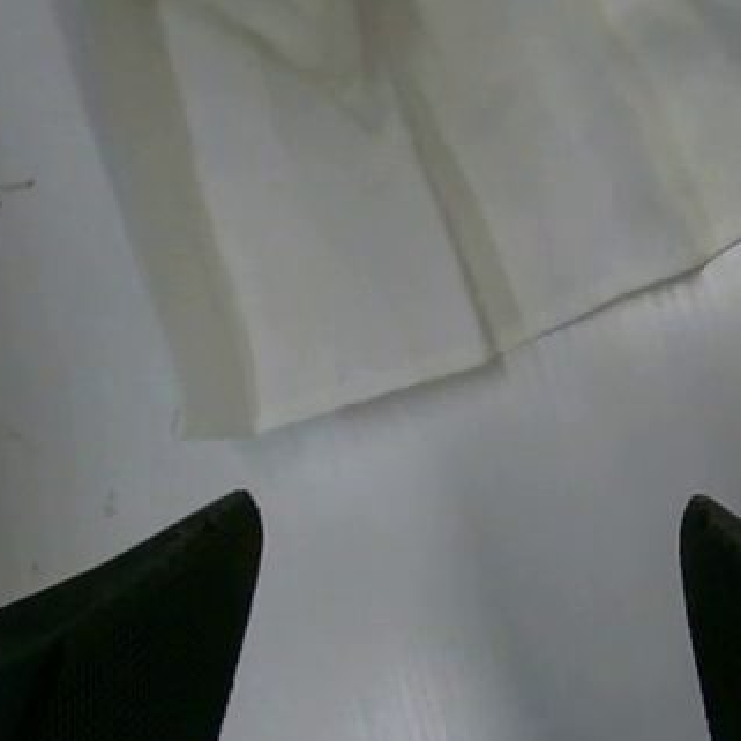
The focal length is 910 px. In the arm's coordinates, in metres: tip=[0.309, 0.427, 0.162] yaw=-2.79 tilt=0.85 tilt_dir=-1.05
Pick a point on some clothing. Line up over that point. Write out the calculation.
Clothing: pixel (622, 81)
Going straight down, the gripper lands at: (572, 443)
Error right in the picture ≈ 0.014 m
Error up in the picture ≈ 0.112 m
Picture right, in the arm's axes = (cos(yaw), sin(yaw)) = (cos(-2.79), sin(-2.79)) = (-0.939, -0.344)
Picture up, in the arm's axes = (-sin(yaw), cos(yaw)) = (0.344, -0.939)
Move = error right · picture right + error up · picture up = 0.014 · (-0.939, -0.344) + 0.112 · (0.344, -0.939) = (0.025, -0.110) m
Target = tip + move = (0.309, 0.427) + (0.025, -0.110) = (0.334, 0.317) m
Length of the move = √(0.025² + (-0.110)²) = 0.113 m
Lined up before moving (within 0.02 m)? 0.113 ≥ 0.02, so no
